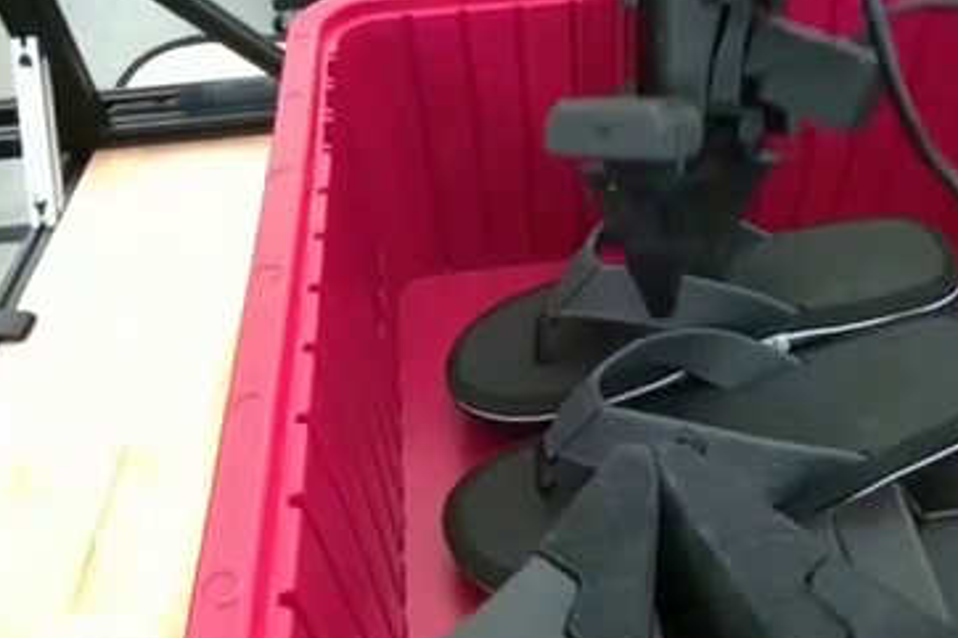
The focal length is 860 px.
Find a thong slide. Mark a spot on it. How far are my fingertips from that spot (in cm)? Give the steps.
Where the fingertips would meet: pixel (645, 477), depth ~ 10.9 cm
Thong slide: pixel (829, 279), depth ~ 46.0 cm
Ahead = object depth - fingertip depth = 46.0 - 10.9 = 35.1 cm
Right of the fingertips ~ 13.3 cm
Down from the fingertips ~ -4.7 cm
Distance = sqrt(ahead**2 + right**2 + down**2) = sqrt(35.1**2 + 13.3**2 + (-4.7)**2) = 37.8 cm
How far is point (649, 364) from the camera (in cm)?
43.0
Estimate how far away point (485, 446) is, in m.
0.50
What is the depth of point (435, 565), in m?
0.45
